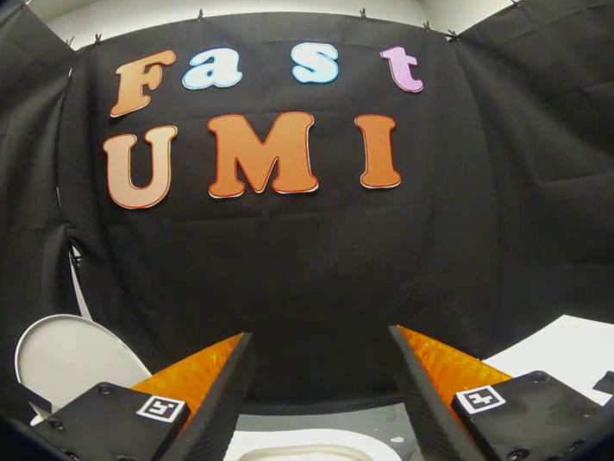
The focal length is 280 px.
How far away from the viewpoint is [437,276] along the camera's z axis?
112.7 cm

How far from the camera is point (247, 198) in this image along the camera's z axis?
1032mm

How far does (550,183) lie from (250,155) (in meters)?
1.257

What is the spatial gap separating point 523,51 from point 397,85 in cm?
75.9

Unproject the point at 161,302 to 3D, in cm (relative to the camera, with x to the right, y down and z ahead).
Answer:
(-65.2, 37.2, 111.2)

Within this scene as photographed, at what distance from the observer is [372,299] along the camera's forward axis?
3.660ft

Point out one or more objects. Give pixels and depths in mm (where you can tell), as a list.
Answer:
- black cloth wall (292, 280): 1076 mm
- toilet lid (73, 356)
- white desk (579, 349)

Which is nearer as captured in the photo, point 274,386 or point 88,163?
point 88,163

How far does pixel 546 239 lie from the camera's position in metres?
0.888

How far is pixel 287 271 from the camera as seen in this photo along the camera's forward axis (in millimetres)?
1072

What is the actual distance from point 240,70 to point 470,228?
4.265ft

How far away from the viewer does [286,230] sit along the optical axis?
3.455 ft

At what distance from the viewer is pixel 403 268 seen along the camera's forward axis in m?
1.111

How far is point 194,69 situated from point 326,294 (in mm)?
1246

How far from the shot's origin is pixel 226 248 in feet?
3.426

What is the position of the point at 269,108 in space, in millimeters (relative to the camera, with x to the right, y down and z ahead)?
(-153, -552, 1017)

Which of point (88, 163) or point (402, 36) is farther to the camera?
point (402, 36)
